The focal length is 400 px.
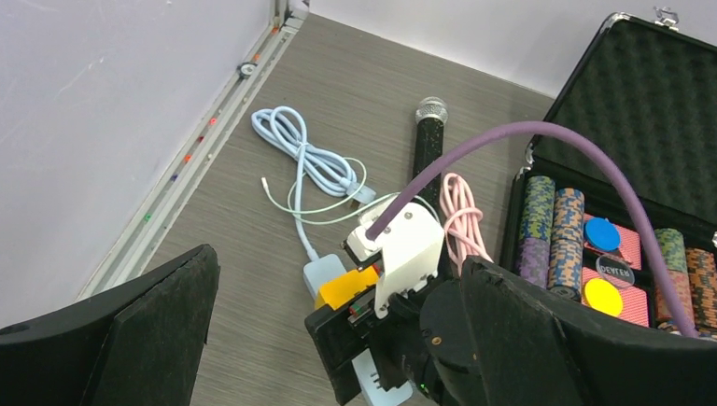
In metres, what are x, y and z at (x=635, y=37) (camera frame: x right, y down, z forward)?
(0.332, -0.198, 0.492)

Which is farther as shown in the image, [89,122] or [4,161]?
[89,122]

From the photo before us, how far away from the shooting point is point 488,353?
119mm

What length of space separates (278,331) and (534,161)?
422 millimetres

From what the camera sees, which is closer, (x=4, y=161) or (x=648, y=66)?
(x=4, y=161)

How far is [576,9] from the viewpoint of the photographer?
2.101 ft

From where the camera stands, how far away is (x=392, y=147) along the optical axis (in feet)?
1.987

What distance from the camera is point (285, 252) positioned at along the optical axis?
487 millimetres

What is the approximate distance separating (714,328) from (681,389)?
604mm

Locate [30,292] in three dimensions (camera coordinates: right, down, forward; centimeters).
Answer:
(-32.2, 8.8, 38.2)

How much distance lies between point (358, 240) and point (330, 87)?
44.0cm

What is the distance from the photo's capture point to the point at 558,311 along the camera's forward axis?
0.289 feet

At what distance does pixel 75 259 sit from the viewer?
0.435m

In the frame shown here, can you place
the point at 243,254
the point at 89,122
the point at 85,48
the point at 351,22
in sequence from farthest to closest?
the point at 351,22 → the point at 243,254 → the point at 89,122 → the point at 85,48

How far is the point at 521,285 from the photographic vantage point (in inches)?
4.18

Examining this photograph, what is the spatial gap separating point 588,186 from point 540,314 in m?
0.577

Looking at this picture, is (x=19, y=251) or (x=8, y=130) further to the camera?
(x=19, y=251)

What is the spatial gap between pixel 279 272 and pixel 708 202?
59.6cm

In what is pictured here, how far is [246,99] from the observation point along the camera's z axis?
61.8cm

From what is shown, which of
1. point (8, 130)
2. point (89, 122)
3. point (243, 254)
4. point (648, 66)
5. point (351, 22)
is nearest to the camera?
point (8, 130)

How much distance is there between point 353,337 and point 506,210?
0.363 meters

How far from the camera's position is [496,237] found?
555 mm

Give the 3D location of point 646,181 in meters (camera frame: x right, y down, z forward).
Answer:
(0.407, -0.030, 0.576)
